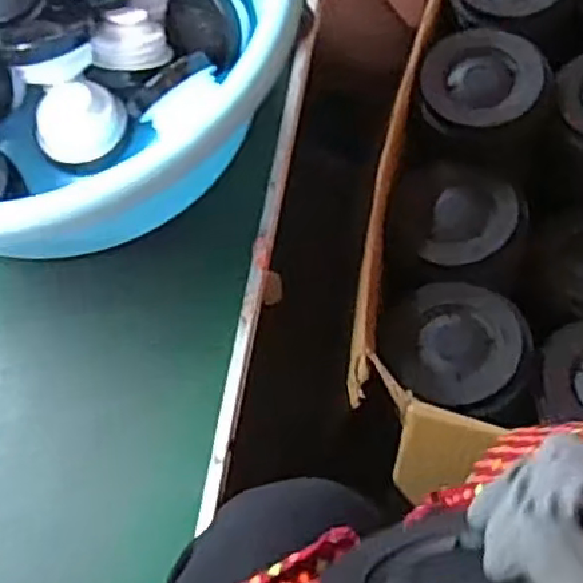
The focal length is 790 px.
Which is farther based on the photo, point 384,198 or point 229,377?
point 384,198

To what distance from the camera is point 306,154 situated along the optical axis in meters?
0.973

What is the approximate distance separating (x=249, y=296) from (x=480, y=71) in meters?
0.316

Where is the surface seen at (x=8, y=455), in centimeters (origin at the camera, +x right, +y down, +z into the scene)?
(-19.3, 11.1, 55.0)

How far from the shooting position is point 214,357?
57.1cm

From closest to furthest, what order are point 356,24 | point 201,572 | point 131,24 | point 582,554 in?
point 582,554 → point 201,572 → point 131,24 → point 356,24

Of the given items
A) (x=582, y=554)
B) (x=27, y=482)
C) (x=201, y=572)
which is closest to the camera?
(x=582, y=554)

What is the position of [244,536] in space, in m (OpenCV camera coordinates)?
(-0.029, 0.147, 0.489)

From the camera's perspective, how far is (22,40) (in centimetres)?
59.1

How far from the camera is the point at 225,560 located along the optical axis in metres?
0.484

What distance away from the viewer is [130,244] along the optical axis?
0.593 metres

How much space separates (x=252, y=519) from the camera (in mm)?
493

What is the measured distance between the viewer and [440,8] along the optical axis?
751mm

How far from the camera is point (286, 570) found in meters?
0.400

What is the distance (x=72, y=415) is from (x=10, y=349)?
0.068 metres

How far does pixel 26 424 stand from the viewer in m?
0.557

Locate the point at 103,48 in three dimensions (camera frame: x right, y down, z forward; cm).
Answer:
(-14.7, -19.0, 60.2)

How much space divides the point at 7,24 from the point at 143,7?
110mm

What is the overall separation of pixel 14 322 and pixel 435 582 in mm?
371

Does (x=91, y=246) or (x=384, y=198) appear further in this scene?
(x=384, y=198)

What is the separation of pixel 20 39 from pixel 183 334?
259 mm

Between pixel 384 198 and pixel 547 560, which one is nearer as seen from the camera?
pixel 547 560

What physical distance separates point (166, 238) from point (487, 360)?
0.270 m
